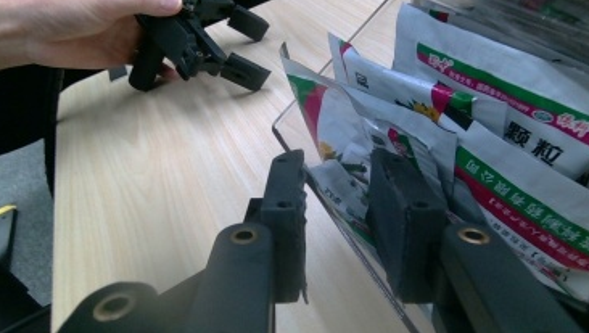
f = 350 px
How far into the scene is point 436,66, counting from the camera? 4.3 in
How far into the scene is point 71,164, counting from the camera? 12.5 in
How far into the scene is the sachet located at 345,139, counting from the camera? 5.2 in
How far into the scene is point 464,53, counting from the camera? 3.9 in
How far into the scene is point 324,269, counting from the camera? 7.7 in
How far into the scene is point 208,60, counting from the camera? 11.3 in
